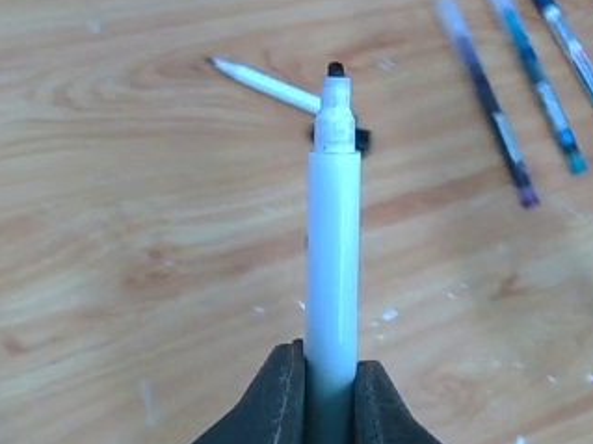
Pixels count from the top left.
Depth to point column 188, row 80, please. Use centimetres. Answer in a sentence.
The camera sees point column 188, row 80 at a depth of 40.1 cm.
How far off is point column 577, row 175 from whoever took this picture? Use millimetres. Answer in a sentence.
From the viewpoint of this photo, point column 577, row 175 is 444 mm away.
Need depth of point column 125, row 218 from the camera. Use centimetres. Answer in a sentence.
From the viewpoint of this photo, point column 125, row 218 is 36.7 cm away.
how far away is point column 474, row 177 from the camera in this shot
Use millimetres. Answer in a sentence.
The depth of point column 474, row 177 is 425 mm.
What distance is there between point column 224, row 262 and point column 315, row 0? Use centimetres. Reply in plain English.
Straight-line distance, point column 224, row 262 to point column 315, row 0: 17.2 cm.
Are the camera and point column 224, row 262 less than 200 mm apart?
No
